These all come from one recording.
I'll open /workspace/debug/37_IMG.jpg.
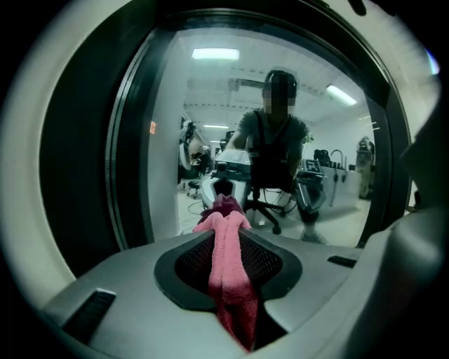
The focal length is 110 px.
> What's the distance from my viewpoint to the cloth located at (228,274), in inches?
3.0 in
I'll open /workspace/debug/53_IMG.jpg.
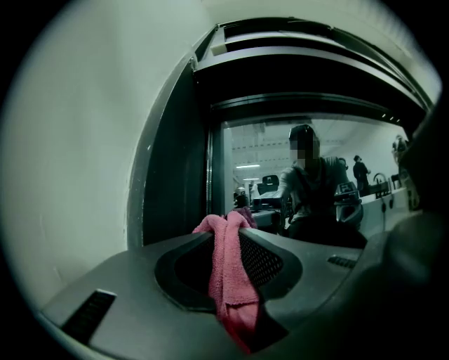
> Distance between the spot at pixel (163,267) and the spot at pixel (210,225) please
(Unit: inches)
2.4 in
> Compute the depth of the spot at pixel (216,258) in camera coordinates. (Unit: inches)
3.4 in
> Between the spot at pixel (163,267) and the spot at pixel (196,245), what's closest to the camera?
the spot at pixel (163,267)
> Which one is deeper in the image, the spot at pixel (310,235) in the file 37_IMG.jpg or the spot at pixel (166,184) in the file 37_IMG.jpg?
the spot at pixel (310,235) in the file 37_IMG.jpg
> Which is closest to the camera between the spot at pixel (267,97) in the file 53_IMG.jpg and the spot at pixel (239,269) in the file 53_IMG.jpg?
the spot at pixel (239,269) in the file 53_IMG.jpg
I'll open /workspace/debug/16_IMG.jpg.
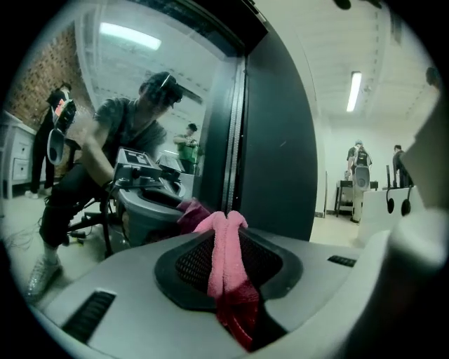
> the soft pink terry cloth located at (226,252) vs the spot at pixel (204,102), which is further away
the spot at pixel (204,102)
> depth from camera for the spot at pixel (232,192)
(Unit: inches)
5.6 in
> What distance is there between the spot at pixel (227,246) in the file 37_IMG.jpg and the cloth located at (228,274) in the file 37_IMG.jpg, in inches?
1.1 in
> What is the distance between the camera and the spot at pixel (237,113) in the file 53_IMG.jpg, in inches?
8.6 in
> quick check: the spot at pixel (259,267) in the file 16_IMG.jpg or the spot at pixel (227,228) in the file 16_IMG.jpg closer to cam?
the spot at pixel (259,267) in the file 16_IMG.jpg
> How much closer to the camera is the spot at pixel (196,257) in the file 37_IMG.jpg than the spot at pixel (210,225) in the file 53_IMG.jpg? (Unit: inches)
1.0 in
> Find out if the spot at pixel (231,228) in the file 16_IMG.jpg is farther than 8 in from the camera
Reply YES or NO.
NO
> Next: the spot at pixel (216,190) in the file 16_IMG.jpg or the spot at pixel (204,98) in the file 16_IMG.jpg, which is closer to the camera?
the spot at pixel (216,190) in the file 16_IMG.jpg
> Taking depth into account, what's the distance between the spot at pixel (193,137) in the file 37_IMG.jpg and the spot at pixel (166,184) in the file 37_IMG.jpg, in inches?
62.9 in
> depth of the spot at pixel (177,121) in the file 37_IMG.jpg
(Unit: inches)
14.9 in
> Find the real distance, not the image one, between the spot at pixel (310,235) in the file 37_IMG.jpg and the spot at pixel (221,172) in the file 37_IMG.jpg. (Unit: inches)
29.4 in
